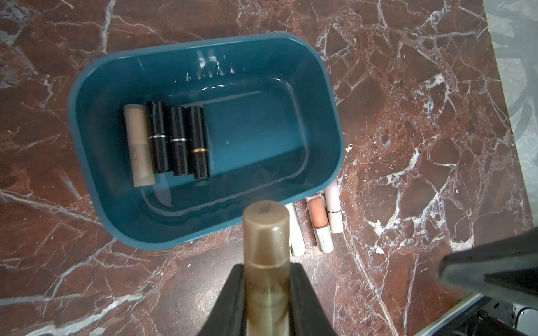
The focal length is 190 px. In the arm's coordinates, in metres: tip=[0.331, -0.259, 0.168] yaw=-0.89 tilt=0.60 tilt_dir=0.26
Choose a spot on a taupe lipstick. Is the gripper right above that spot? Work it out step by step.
Taupe lipstick: at (266, 233)
Going straight down, the gripper lands at: (267, 273)
Gap right in the picture ~ -0.008 m
Gap up in the picture ~ 0.025 m
Picture right, in the arm's axes = (cos(yaw), sin(yaw)) = (cos(-0.89), sin(-0.89)) = (0.629, -0.777)
Picture up, in the arm's axes = (-sin(yaw), cos(yaw)) = (0.777, 0.629)
Move = gap right * picture right + gap up * picture up = -0.008 * (0.629, -0.777) + 0.025 * (0.777, 0.629) = (0.014, 0.022) m
New position = tip + move = (0.331, -0.259) + (0.014, 0.022) = (0.345, -0.237) m
Distance to move = sqrt(0.014**2 + 0.022**2) = 0.026 m
Lined up (within 0.02 m)? 0.026 >= 0.02, so no
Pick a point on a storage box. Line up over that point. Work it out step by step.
Storage box: at (76, 122)
Going straight down, the gripper lands at: (267, 273)
Gap right in the picture ~ -0.138 m
Gap up in the picture ~ 0.091 m
Picture right, in the arm's axes = (cos(yaw), sin(yaw)) = (cos(-0.89), sin(-0.89)) = (0.629, -0.777)
Picture up, in the arm's axes = (-sin(yaw), cos(yaw)) = (0.777, 0.629)
Move = gap right * picture right + gap up * picture up = -0.138 * (0.629, -0.777) + 0.091 * (0.777, 0.629) = (-0.016, 0.164) m
New position = tip + move = (0.331, -0.259) + (-0.016, 0.164) = (0.315, -0.095) m
Distance to move = sqrt((-0.016)**2 + 0.164**2) = 0.165 m
Lined up to begin with (within 0.02 m)? 0.165 >= 0.02, so no
